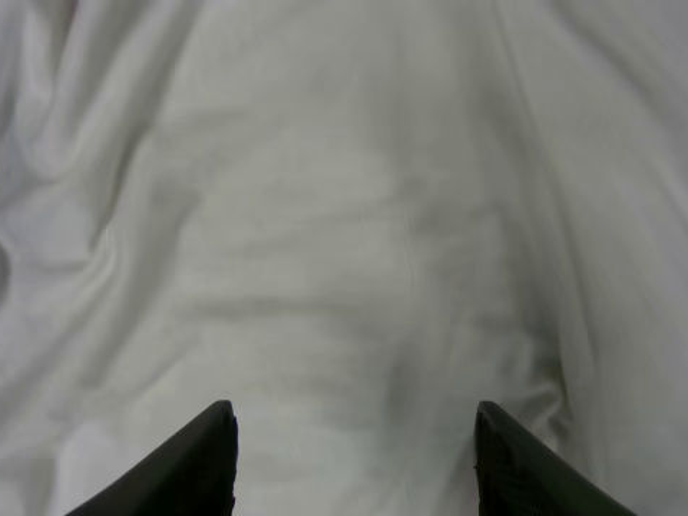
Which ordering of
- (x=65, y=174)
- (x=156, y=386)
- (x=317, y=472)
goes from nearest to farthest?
(x=65, y=174) < (x=156, y=386) < (x=317, y=472)

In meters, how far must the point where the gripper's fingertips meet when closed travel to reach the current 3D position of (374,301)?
0.112

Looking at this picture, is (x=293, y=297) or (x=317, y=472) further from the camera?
(x=317, y=472)

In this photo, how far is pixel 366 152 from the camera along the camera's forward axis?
0.188m

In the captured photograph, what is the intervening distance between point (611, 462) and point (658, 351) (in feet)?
0.226

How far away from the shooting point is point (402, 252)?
0.202 m

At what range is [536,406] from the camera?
0.235m

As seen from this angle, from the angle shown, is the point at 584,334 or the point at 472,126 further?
the point at 584,334

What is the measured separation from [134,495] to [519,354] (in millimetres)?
201

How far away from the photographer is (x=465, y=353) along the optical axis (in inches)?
8.67

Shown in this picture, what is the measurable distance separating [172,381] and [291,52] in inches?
5.64

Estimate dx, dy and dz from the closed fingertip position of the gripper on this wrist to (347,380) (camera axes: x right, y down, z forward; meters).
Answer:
(0.000, 0.022, 0.119)

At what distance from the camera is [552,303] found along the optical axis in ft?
0.724

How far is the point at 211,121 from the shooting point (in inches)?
6.94

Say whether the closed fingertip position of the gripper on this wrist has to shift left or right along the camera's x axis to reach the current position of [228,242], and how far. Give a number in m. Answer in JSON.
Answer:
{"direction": "left", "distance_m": 0.049}

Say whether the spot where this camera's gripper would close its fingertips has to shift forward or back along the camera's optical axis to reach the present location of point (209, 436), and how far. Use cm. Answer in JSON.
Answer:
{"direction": "back", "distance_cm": 1.7}

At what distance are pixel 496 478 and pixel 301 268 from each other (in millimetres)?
130

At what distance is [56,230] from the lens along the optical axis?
177mm

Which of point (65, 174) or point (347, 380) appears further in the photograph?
point (347, 380)

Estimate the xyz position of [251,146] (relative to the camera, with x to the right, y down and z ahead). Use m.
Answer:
(-0.036, -0.043, 0.181)

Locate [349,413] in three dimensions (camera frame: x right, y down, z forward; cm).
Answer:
(0.2, 7.3, 21.9)

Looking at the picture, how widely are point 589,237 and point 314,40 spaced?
151mm

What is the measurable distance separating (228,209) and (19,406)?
0.119m

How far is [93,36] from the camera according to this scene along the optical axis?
0.163m

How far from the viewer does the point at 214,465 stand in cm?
8.1

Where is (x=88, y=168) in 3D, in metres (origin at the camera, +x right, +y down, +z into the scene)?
(-0.094, -0.033, 0.174)

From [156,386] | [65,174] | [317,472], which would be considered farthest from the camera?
[317,472]
